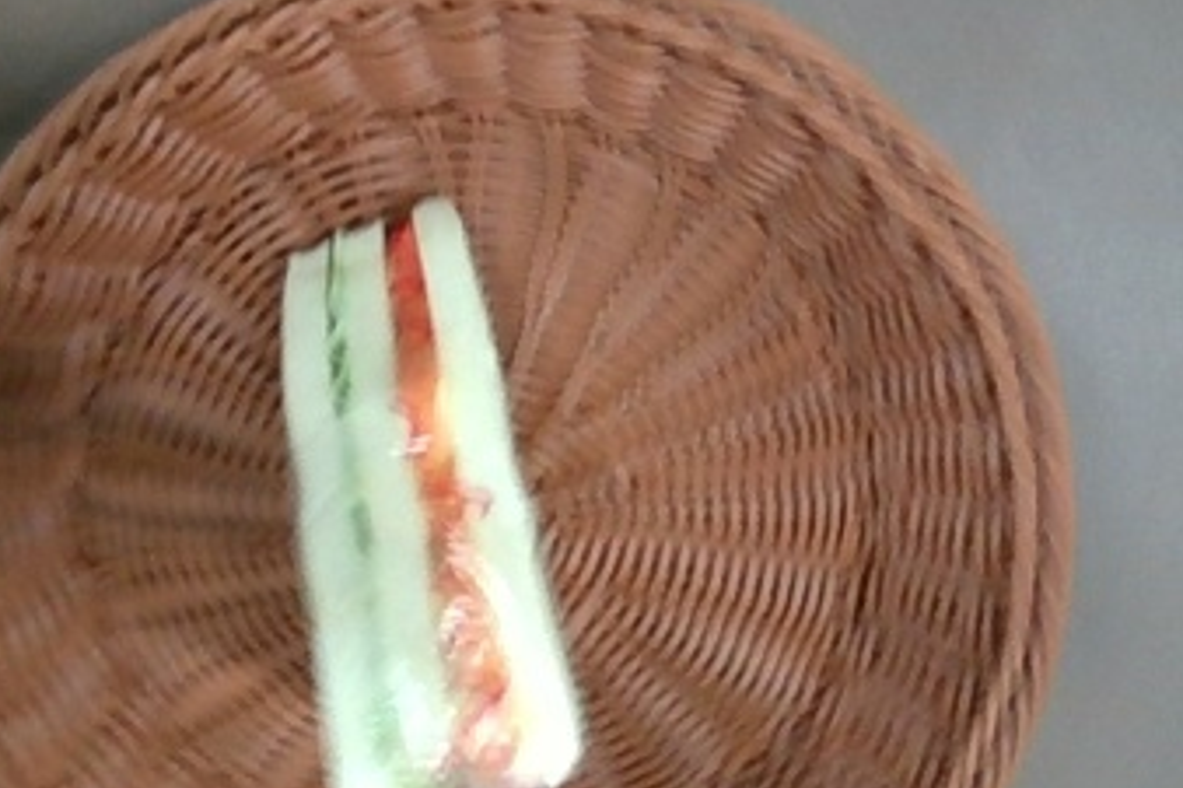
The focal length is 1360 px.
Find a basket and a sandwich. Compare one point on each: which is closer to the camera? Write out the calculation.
Basket: at (866, 358), depth ≈ 36.1 cm
Sandwich: at (425, 530), depth ≈ 28.7 cm
Comparison: 28.7 < 36.1
Closer to the camera: sandwich
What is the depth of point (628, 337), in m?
0.361
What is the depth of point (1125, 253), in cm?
38.0
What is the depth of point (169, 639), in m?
0.375
